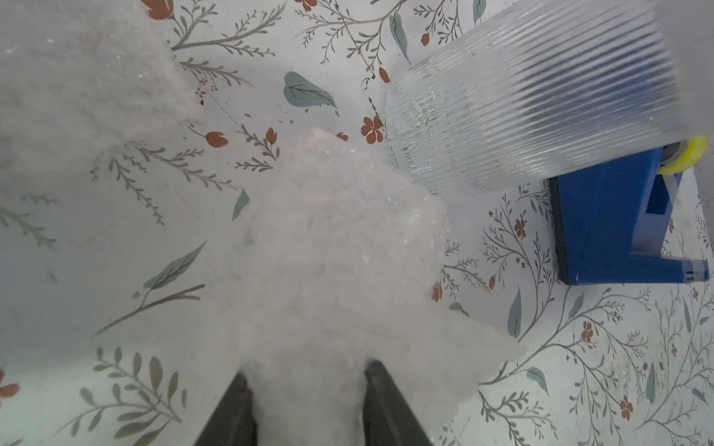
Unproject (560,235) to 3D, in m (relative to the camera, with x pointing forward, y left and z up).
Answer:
(0.263, -0.151, -0.007)

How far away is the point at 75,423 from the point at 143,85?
12.0 cm

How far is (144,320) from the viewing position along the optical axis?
12.1cm

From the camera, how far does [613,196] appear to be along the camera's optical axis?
24.5 cm

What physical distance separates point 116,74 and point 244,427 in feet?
0.424

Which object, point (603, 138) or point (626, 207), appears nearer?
point (603, 138)

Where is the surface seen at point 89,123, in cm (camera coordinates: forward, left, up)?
(11.3, 10.3, 3.6)

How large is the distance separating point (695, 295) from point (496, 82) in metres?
0.372

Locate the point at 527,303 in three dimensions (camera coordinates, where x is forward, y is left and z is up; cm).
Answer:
(23.9, -11.3, -5.0)

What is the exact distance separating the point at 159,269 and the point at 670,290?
16.93 inches

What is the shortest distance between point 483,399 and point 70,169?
236 millimetres

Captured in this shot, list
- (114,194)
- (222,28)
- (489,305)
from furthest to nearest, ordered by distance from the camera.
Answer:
1. (489,305)
2. (222,28)
3. (114,194)

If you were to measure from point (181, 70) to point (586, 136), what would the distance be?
0.170 metres

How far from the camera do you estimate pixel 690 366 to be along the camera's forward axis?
13.74 inches

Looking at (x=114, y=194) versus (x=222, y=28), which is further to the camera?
(x=222, y=28)

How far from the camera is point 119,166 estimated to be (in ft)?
0.386

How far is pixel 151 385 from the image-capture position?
121 millimetres

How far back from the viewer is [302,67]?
161 mm

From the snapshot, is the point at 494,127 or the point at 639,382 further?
the point at 639,382

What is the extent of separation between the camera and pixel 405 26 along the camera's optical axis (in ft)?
0.657

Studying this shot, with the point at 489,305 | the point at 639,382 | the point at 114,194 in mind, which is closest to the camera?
the point at 114,194

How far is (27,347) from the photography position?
0.103 m

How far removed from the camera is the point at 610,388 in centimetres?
28.1
